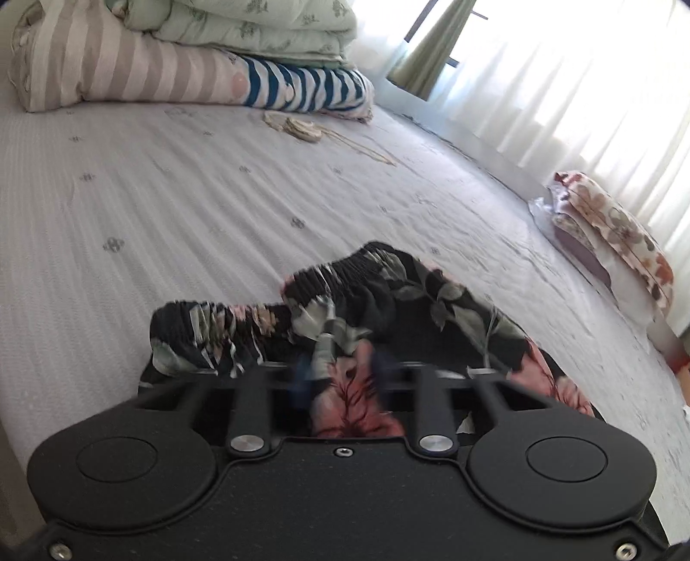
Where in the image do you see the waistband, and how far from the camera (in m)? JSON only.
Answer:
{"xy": [241, 328], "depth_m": 0.133}

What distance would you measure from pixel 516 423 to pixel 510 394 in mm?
19

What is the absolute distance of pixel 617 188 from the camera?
113.9 centimetres

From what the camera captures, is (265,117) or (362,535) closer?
(362,535)

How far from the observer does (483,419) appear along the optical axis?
0.227 ft

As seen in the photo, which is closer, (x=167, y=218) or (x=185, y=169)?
(x=167, y=218)

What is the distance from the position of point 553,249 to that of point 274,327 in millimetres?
1096

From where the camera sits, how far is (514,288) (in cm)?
41.4

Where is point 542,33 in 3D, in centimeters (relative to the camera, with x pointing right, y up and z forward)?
(100.1, 120.8, 106.7)

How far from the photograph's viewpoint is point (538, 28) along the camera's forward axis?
106.6 cm

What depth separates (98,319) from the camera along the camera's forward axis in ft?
0.397

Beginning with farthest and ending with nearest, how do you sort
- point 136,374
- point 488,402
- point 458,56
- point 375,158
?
point 458,56 > point 375,158 > point 136,374 > point 488,402

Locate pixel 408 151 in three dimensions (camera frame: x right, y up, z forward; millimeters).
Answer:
(168, 319, 812)

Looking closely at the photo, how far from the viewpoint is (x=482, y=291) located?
0.348 metres

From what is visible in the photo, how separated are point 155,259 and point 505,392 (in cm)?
18.5

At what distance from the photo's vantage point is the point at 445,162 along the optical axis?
100.1cm

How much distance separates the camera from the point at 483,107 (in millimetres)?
1391

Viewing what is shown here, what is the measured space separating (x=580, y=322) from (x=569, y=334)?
13.0cm
